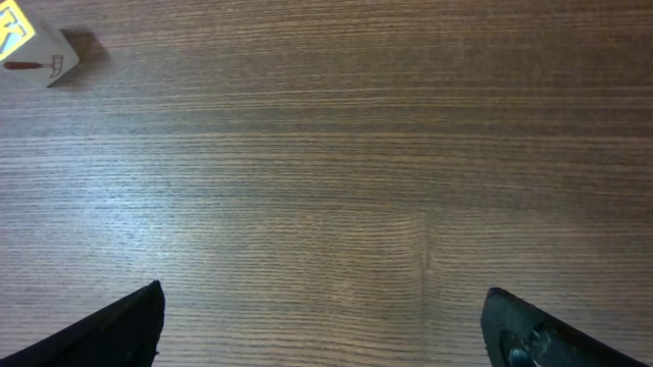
[INFO] the spot at column 323, row 262 depth (from camera): 180 mm.
[INFO] the spot at column 63, row 134 depth estimate: 204 mm.
[INFO] the spot at column 260, row 262 depth from viewpoint: 183 mm.
[INFO] the spot at column 178, row 240 camera distance: 189 mm.
